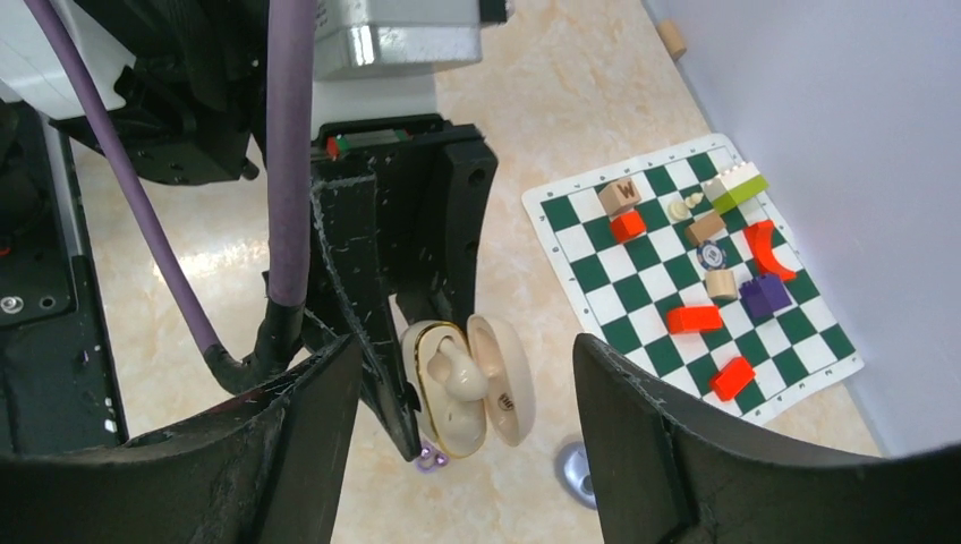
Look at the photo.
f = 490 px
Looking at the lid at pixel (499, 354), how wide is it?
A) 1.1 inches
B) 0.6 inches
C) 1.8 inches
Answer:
B) 0.6 inches
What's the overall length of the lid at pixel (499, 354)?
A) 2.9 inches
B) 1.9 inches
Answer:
B) 1.9 inches
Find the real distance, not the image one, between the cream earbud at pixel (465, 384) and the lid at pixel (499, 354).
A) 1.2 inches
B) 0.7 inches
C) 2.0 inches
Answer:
B) 0.7 inches
